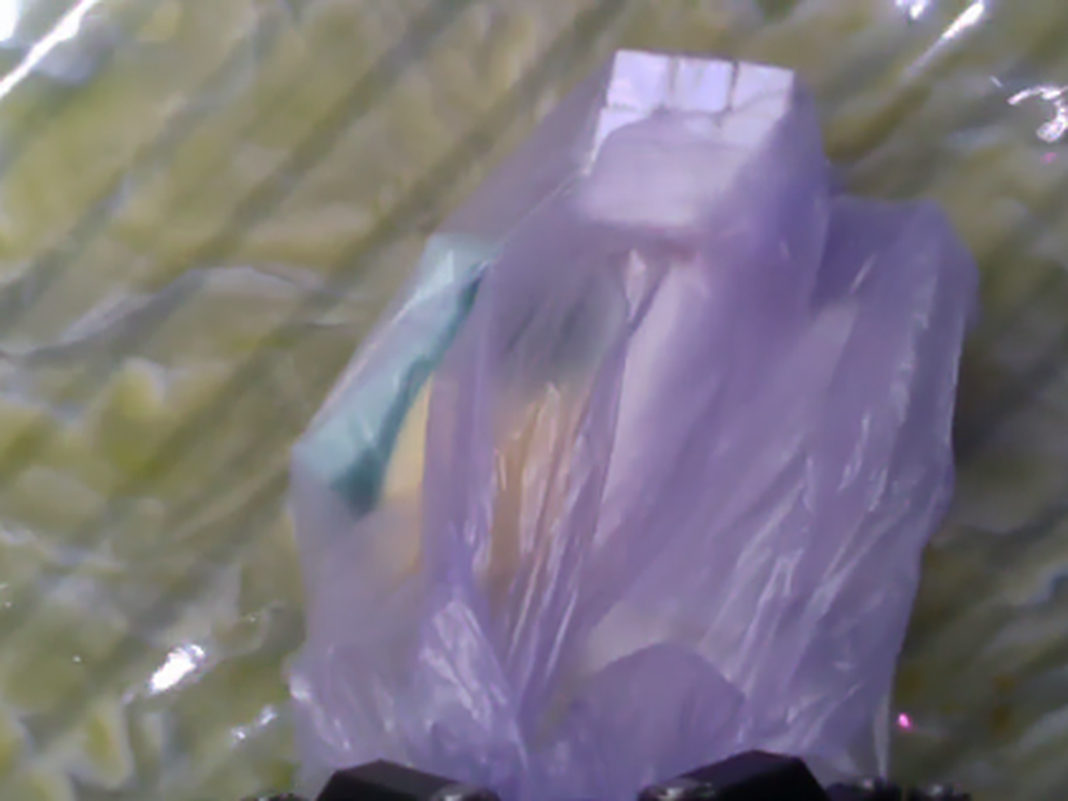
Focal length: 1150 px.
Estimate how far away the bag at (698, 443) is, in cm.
33.2
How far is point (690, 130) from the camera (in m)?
0.34
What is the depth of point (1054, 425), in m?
0.41
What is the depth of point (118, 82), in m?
0.42
